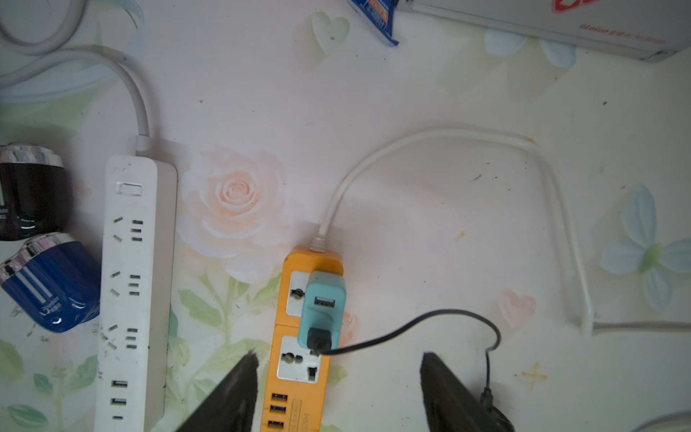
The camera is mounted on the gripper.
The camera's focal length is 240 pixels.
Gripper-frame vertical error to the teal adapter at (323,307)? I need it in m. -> 0.021 metres down
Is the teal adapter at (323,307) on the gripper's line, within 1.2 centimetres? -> no
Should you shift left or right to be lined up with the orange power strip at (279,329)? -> left
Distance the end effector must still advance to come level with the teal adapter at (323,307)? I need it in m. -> about 0.050 metres
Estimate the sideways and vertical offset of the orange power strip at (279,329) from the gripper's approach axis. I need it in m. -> 0.050 metres to the left / 0.070 metres down
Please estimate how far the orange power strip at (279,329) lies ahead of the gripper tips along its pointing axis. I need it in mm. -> about 78 millimetres
